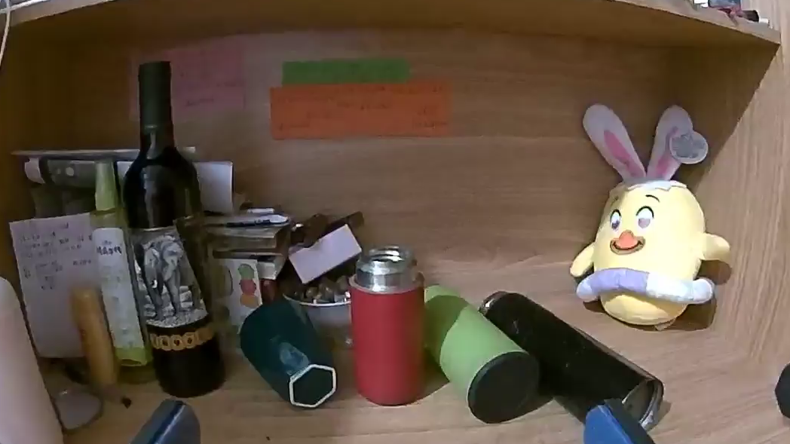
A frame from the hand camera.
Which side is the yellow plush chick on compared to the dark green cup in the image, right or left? right
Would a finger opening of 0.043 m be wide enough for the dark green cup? Nope.
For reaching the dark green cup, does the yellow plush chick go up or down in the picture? down
